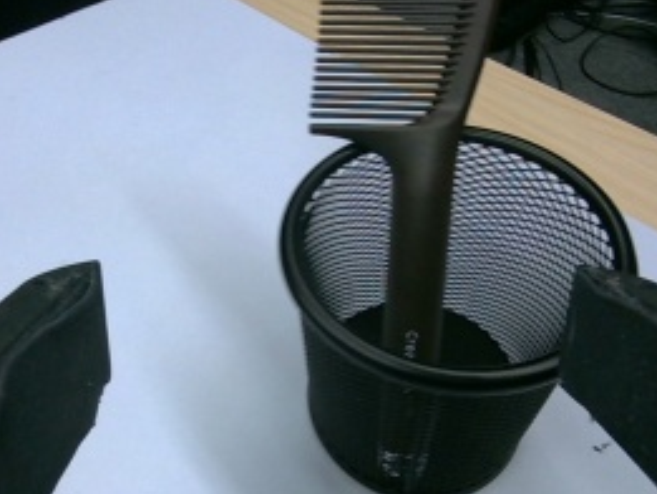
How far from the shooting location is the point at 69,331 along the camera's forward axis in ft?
0.24

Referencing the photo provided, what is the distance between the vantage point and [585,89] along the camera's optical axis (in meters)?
1.44

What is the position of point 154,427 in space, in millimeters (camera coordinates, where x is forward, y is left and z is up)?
(214, 70, -72)

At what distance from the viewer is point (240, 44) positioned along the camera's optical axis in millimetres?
402

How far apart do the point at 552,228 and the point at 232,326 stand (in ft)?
0.46

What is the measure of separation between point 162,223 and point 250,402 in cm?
11.6

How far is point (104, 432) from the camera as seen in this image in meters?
0.21

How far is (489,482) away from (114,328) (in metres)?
0.17

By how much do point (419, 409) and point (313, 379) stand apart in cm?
5.3

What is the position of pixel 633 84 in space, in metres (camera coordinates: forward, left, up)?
(1.447, -0.769, 0.411)

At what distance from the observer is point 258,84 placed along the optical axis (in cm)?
36.7

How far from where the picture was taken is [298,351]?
236 millimetres

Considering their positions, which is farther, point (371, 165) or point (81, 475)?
point (81, 475)

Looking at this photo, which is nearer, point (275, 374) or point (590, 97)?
point (275, 374)

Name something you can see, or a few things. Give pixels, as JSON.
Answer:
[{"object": "black mesh cup", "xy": [461, 371]}]

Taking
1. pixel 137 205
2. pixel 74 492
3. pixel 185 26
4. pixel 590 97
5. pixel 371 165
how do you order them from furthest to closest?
pixel 590 97 > pixel 185 26 > pixel 137 205 > pixel 74 492 > pixel 371 165

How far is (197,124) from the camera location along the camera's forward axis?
1.118ft

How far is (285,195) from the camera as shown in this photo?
0.978ft
